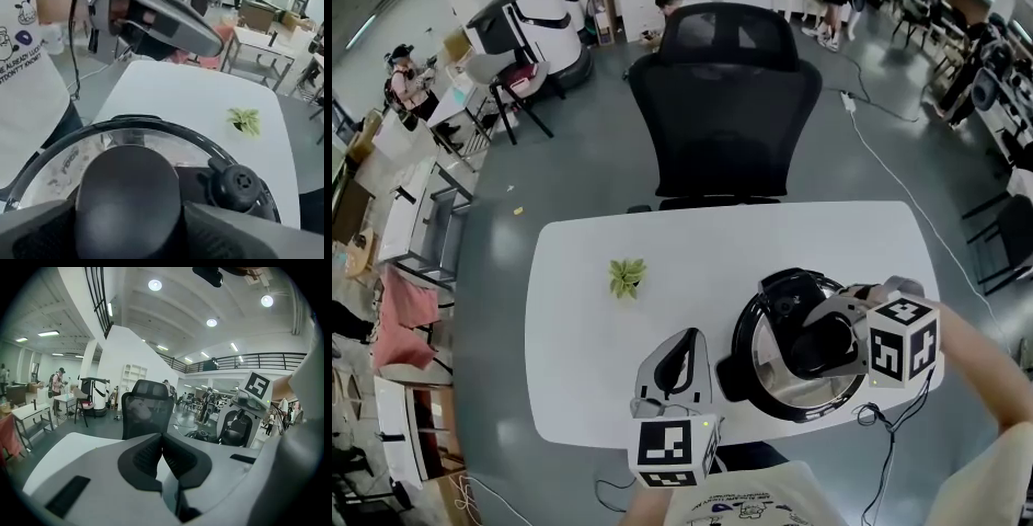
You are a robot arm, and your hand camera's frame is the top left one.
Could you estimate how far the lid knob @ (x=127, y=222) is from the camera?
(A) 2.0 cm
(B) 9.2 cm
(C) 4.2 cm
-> B
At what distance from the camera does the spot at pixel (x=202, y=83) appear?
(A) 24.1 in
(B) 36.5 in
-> A
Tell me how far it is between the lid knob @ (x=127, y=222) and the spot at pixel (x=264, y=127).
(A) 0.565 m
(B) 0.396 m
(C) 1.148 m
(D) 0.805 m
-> A
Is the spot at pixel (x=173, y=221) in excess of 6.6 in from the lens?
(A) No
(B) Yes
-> A
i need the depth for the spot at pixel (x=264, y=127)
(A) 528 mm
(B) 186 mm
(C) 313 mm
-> A
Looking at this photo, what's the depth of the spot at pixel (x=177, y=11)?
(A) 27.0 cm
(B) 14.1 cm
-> B
